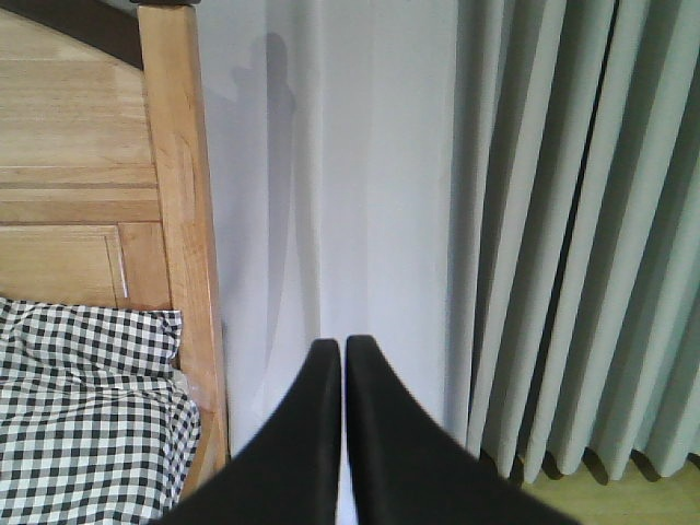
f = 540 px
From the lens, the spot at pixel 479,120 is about 94 centimetres away.
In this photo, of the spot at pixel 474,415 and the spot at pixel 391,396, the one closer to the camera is the spot at pixel 391,396.
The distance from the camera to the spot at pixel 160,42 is 70 centimetres.
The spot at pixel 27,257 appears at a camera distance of 81 centimetres.
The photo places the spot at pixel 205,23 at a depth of 82 centimetres.
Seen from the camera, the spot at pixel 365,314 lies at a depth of 96 centimetres.
